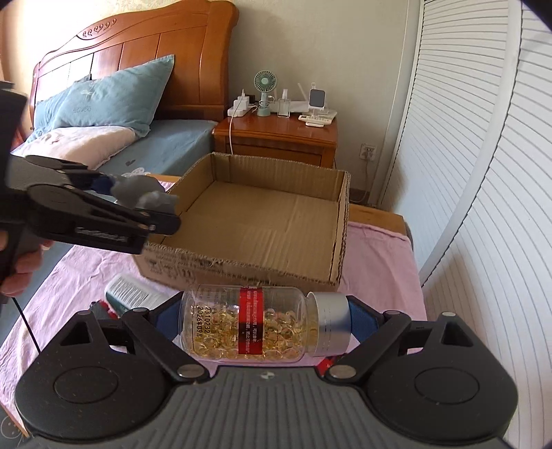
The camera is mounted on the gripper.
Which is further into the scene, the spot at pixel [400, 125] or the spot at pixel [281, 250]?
That's the spot at pixel [400, 125].
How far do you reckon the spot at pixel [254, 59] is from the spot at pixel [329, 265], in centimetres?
Estimated: 115 cm.
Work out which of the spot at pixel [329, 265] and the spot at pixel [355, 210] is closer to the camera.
The spot at pixel [329, 265] is closer to the camera.
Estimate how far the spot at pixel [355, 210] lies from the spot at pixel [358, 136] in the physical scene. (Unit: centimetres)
Close to 95 cm.
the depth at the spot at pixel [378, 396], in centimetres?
Maybe 5 cm.
